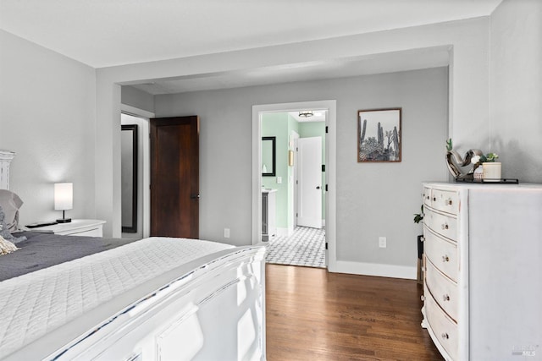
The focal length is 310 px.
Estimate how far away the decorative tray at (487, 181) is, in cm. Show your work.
Edge pixels: (454, 181), (519, 181)
Actual size ~ 38.2 cm
Size in the image = 519 - 454 = 65 px
Distance from the camera = focal length * actual size / size in the image = 310 * 38.2 / 65 = 182.2 cm
